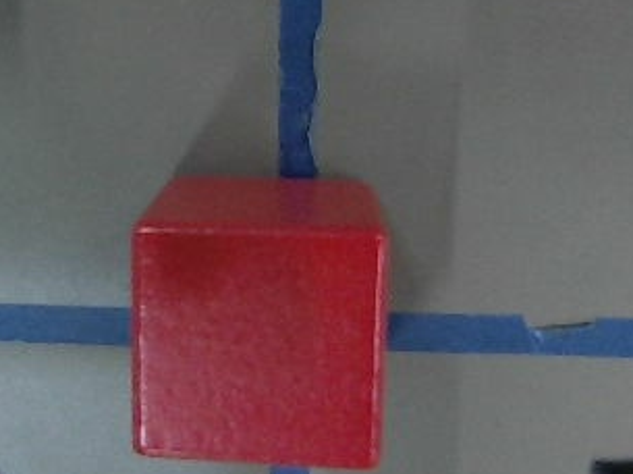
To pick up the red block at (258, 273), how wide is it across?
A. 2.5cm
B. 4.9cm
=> B
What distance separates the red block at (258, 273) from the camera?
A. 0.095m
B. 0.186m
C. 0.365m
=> B
